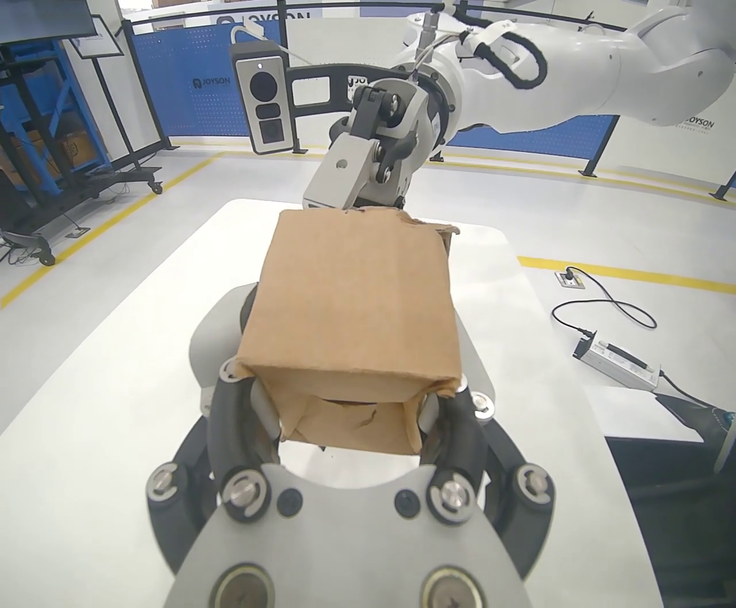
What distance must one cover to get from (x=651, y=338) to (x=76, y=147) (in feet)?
12.848

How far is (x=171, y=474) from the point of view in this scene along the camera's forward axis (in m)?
0.070

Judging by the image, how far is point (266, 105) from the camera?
0.619 feet

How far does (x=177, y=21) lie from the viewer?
2.214m

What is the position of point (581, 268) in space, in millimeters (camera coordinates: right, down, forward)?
(1280, -226, 1474)

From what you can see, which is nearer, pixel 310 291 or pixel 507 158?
pixel 310 291

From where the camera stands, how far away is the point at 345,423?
0.360 feet

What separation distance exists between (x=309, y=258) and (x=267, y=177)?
8.509ft

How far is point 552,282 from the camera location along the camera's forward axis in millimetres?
1393

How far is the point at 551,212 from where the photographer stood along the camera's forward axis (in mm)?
1939

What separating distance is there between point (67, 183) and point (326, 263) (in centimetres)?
281.3

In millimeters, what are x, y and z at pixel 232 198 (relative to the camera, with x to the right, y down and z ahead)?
(-889, -828, 2030)

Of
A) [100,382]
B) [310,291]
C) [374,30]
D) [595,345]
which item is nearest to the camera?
[310,291]

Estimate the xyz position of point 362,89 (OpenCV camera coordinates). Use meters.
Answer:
(0.006, -0.117, 0.142)

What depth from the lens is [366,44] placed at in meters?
2.139

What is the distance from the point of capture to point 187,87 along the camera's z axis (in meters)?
2.520

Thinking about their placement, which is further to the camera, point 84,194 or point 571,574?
point 84,194

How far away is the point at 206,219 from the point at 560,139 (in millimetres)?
3157

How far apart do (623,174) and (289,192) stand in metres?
3.263

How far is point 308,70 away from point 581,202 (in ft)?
8.845

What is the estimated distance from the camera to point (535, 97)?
227 millimetres

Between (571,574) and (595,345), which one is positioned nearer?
(571,574)

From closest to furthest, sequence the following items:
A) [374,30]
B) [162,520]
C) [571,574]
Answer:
[162,520] → [571,574] → [374,30]
